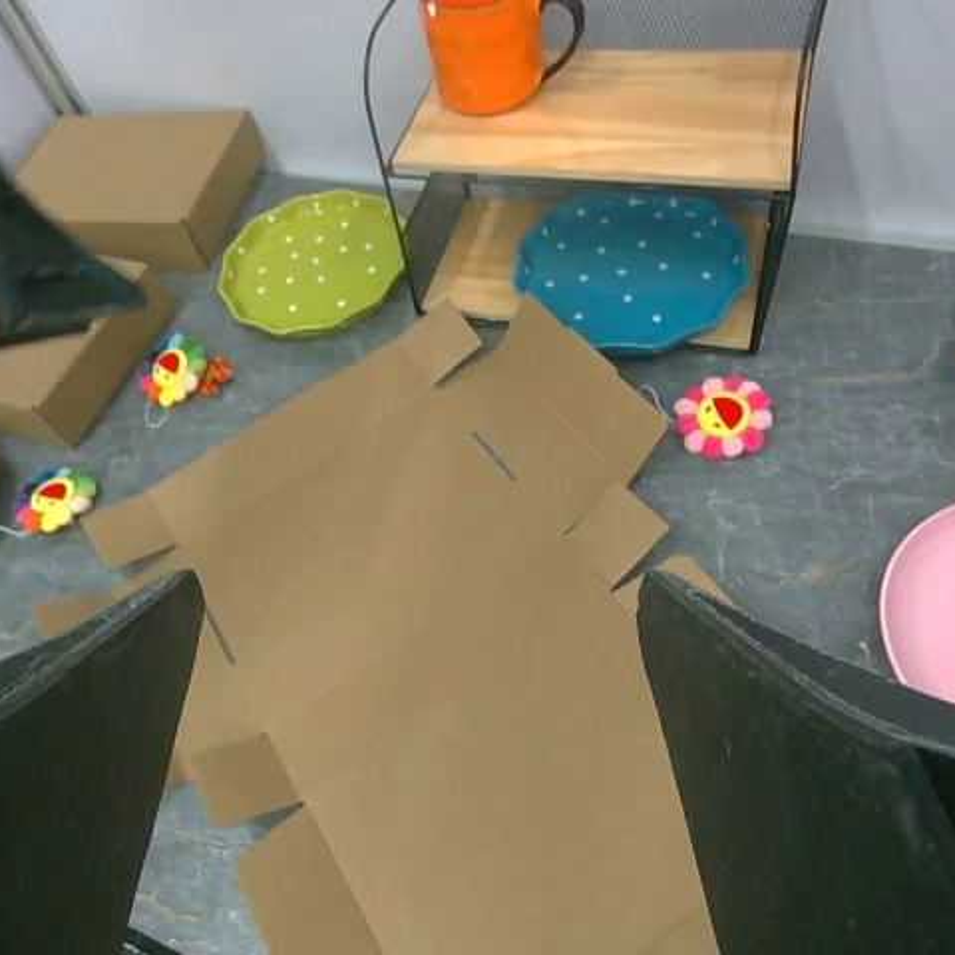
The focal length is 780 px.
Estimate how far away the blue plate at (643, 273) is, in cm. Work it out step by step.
True span ≈ 19.4 cm
Edge pixels: (516, 273), (751, 273)
Apparent span = 751 − 516 = 235 px
Depth = focal length × true span ÷ apparent span = 780 × 19.4 ÷ 235 = 64.4 cm
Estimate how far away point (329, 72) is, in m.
0.78
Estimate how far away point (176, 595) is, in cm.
13.7
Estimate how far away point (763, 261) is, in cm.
66.1
